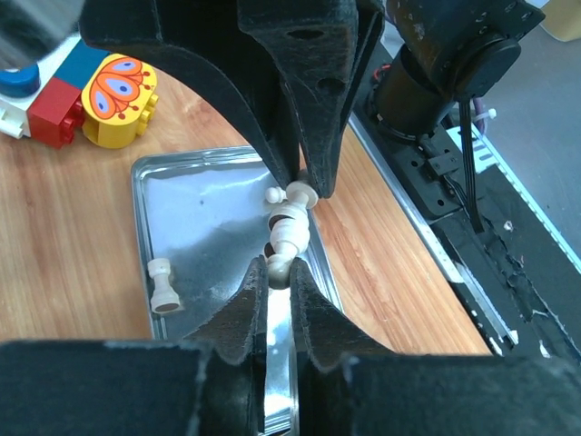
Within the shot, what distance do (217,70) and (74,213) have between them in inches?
7.98

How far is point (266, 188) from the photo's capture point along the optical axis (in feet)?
0.989

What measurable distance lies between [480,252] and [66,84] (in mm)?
333

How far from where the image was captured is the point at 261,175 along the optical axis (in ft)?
1.002

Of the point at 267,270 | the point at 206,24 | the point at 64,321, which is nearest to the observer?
the point at 206,24

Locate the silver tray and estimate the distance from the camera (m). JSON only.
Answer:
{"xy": [201, 204], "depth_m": 0.282}

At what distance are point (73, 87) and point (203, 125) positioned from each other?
96mm

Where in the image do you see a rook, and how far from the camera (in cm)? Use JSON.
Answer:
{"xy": [162, 286], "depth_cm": 23.7}

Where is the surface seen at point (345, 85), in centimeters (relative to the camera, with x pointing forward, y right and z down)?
(11.1, 1.5, -3.7)

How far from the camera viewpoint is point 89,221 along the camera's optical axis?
260mm

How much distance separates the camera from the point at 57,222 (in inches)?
10.00

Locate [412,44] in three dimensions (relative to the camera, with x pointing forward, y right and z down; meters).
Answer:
(0.268, 0.083, -0.119)

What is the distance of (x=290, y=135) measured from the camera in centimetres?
16.3

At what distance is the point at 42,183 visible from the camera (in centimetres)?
26.3

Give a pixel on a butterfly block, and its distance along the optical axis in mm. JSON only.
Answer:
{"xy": [120, 91], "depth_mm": 269}

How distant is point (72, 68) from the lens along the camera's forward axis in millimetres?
258

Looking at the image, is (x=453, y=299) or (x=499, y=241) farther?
(x=499, y=241)

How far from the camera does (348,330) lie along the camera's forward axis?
84 millimetres

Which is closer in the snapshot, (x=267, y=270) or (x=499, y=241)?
(x=267, y=270)

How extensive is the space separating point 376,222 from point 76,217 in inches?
8.57
